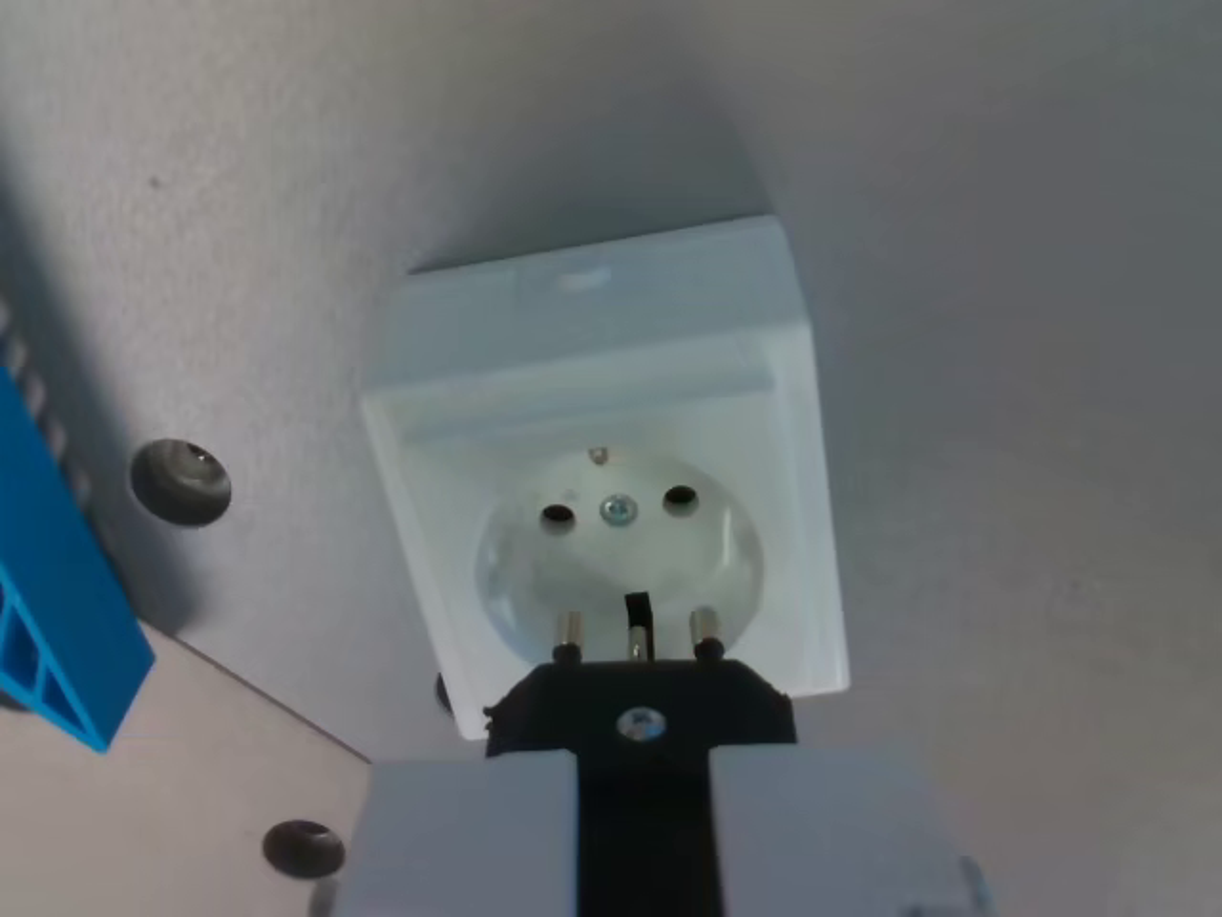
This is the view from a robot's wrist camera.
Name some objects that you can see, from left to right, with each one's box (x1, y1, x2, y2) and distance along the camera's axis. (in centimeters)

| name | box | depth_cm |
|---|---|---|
| blue plastic part | [0, 369, 153, 751] | 20.0 |
| white power socket | [363, 218, 848, 739] | 15.3 |

